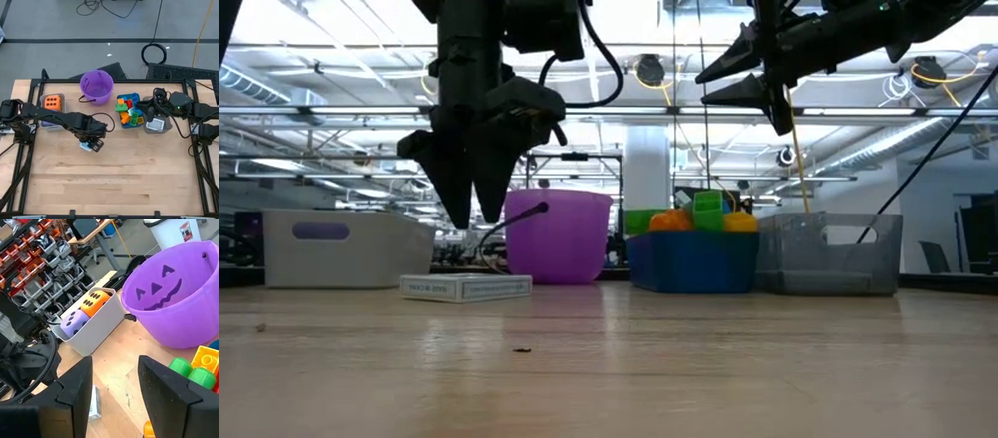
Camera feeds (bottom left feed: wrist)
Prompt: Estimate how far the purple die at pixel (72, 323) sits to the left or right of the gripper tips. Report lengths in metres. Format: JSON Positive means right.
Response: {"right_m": -0.074}

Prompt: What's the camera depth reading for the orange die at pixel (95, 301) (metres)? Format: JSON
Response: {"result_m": 0.546}

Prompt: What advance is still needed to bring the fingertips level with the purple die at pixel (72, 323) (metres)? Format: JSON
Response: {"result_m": 0.413}

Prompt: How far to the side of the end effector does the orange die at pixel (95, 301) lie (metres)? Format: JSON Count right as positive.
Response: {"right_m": -0.013}

